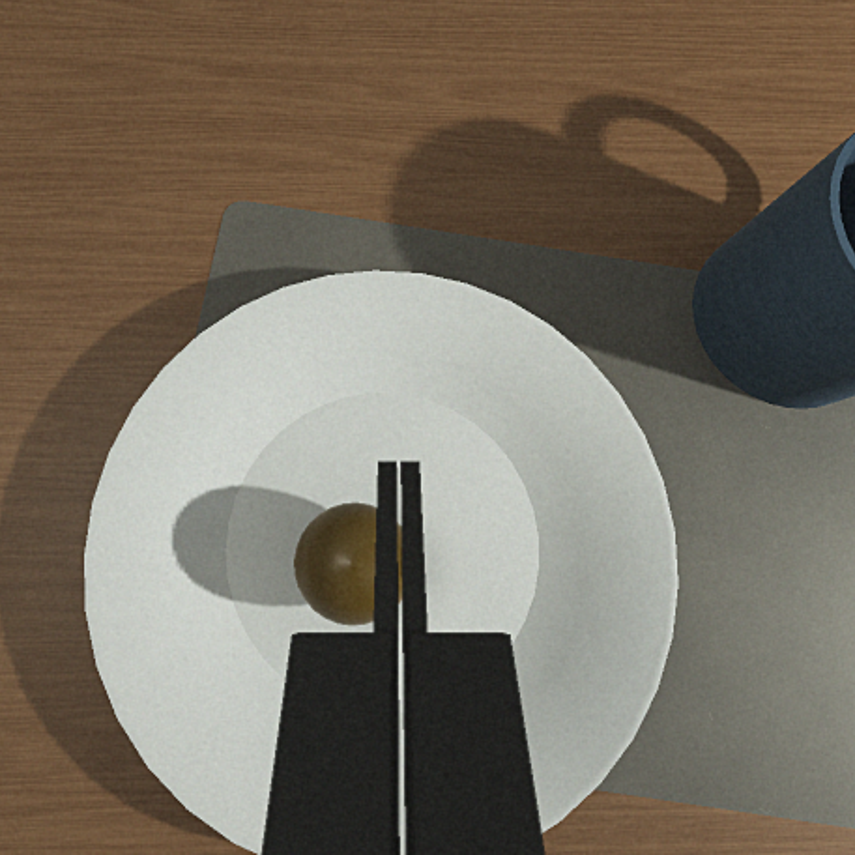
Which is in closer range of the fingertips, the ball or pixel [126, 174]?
ball
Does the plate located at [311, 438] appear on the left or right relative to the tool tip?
left
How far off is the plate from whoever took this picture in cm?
26.7
